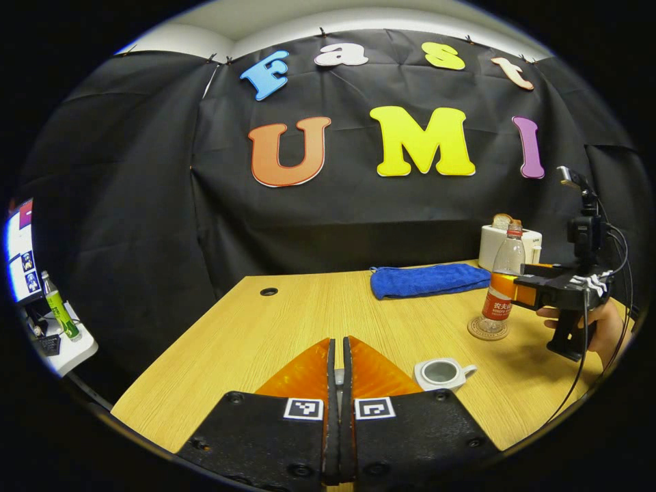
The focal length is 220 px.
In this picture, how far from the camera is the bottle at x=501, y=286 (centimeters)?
It's roughly 26.7 cm from the lens.
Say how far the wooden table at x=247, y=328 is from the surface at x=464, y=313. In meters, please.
0.466 m
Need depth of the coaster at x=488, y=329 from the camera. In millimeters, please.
It's 298 mm away.
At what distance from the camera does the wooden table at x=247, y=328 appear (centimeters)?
The camera is 40.9 cm from the wooden table at x=247, y=328.
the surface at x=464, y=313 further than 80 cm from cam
No
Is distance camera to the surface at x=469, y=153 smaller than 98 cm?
Yes
